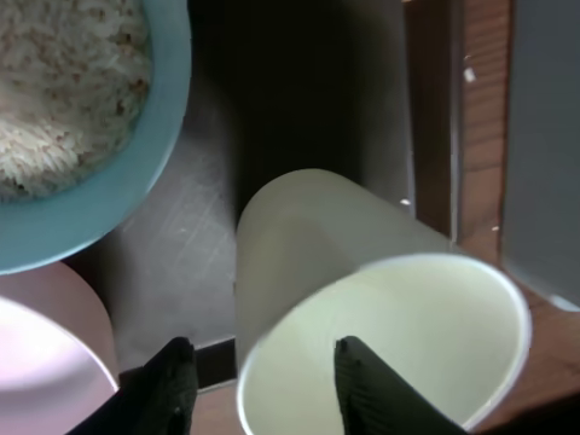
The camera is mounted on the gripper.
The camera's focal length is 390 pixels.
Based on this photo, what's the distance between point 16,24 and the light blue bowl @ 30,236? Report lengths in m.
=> ~0.059 meters
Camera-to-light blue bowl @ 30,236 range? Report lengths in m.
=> ~0.105 meters
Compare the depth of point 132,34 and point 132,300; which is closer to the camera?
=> Point 132,34
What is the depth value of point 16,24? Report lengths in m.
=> ~0.102 meters
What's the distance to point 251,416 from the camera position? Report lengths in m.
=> ~0.097 meters
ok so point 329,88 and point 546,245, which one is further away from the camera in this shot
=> Point 546,245
